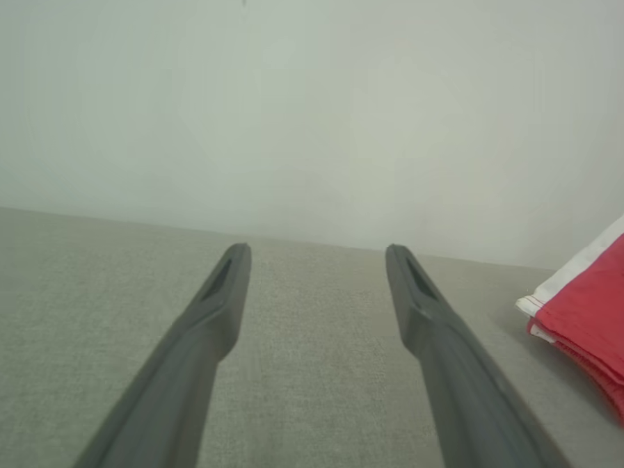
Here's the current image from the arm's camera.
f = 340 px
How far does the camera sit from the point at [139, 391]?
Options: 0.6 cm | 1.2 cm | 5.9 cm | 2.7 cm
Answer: 5.9 cm
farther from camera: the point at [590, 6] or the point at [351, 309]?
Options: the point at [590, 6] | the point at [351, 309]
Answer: the point at [590, 6]
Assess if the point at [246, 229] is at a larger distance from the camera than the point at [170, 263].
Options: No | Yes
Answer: Yes
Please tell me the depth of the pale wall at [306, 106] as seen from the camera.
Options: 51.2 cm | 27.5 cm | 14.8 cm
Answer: 51.2 cm
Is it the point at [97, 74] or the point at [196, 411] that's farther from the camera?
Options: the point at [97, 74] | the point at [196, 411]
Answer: the point at [97, 74]
